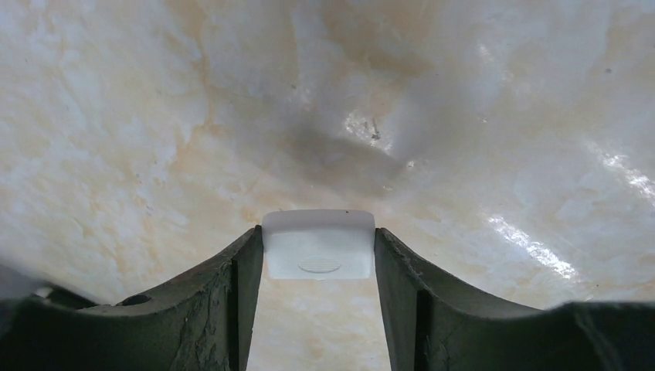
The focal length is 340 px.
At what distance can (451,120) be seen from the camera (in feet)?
0.431

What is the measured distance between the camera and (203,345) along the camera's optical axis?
0.074 meters

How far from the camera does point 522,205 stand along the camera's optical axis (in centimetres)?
15.0

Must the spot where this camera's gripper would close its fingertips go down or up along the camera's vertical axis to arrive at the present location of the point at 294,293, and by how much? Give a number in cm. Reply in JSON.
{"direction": "down", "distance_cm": 5.8}

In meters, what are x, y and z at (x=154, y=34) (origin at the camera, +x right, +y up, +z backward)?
(-0.072, 0.064, -0.137)

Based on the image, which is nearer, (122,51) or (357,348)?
(122,51)

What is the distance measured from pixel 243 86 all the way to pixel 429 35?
0.255 feet

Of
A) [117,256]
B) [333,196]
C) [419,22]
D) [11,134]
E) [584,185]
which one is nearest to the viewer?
[419,22]

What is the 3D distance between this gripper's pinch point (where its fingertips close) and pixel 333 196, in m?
0.030

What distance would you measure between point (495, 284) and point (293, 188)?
12.7 centimetres

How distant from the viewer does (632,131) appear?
0.118 metres

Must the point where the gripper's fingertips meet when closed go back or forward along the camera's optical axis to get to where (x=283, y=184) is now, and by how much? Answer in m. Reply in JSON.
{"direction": "forward", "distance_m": 0.028}

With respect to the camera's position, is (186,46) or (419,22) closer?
(419,22)

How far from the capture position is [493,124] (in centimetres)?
12.9

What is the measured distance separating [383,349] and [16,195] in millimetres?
312

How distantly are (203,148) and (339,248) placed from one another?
88 mm

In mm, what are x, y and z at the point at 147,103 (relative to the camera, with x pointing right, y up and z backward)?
(-88, 41, -162)

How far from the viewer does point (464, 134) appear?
0.441 feet

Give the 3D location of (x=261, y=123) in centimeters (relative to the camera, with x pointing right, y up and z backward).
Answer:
(-3.1, 3.0, -15.4)

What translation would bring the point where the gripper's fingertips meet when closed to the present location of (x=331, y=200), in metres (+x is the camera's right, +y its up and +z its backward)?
(0.006, 0.014, -0.027)

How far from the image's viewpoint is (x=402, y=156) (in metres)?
0.148

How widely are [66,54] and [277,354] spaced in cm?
30.2

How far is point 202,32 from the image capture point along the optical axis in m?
0.132

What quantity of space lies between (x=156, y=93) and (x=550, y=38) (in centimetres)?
16.1

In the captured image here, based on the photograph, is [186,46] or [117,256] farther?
[117,256]

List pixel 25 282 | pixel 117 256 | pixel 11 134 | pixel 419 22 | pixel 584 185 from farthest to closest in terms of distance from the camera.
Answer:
pixel 25 282
pixel 117 256
pixel 11 134
pixel 584 185
pixel 419 22

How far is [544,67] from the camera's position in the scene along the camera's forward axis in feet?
0.366
